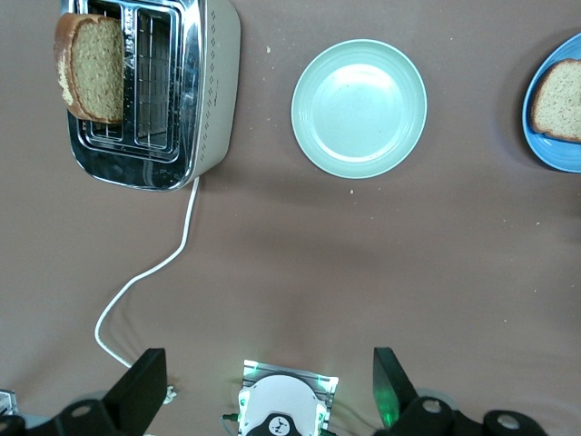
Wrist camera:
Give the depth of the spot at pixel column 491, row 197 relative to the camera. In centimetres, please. 56.9 cm
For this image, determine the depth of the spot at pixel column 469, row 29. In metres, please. 0.492 m
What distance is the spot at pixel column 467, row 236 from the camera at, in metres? 0.595 m
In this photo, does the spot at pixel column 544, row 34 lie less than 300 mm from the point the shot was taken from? No
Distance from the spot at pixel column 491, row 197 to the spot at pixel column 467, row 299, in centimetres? 19.2 cm
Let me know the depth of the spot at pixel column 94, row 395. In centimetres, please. 79.3 cm
